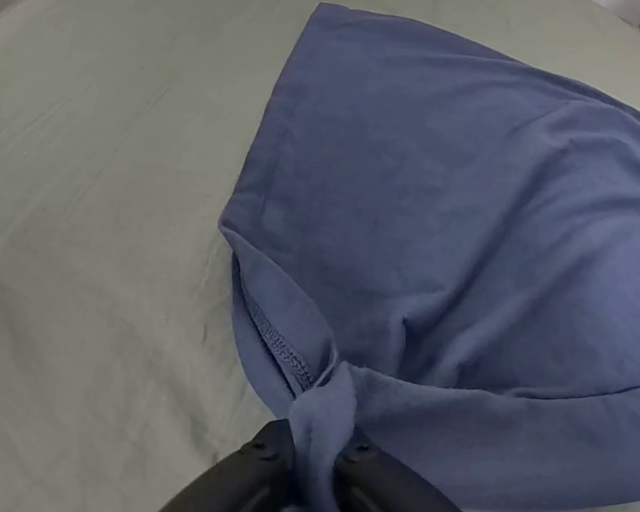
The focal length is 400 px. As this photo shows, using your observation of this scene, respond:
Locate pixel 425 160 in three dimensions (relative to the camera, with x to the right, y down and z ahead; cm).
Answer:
(7.0, -6.4, 25.8)

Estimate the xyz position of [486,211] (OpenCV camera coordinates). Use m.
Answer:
(0.099, -0.026, 0.227)

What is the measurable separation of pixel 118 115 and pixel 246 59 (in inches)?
4.56

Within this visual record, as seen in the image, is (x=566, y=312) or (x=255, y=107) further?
(x=255, y=107)

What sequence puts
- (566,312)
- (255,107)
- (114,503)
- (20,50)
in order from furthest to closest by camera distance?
1. (20,50)
2. (255,107)
3. (566,312)
4. (114,503)

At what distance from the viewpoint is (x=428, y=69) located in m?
0.328

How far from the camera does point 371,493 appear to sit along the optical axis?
7.5cm

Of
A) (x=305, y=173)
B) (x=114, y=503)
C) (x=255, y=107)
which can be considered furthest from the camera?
(x=255, y=107)

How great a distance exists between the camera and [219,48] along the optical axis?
0.310 meters

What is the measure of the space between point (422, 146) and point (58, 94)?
0.921ft

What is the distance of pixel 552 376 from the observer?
0.170 metres

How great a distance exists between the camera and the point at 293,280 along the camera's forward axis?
7.48 inches

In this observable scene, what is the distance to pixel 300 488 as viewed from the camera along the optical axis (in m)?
0.090

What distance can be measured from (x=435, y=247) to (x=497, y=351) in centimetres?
6.4

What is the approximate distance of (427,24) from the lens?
0.375m

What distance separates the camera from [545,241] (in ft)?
0.712

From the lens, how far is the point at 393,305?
18.7 centimetres

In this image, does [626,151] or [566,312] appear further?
[626,151]

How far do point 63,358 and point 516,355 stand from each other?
0.212 metres

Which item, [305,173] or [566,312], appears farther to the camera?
[305,173]

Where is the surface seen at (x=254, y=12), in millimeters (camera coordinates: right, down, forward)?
(-66, -248, 359)

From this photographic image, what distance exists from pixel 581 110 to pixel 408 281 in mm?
276

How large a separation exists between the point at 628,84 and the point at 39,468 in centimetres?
74.0
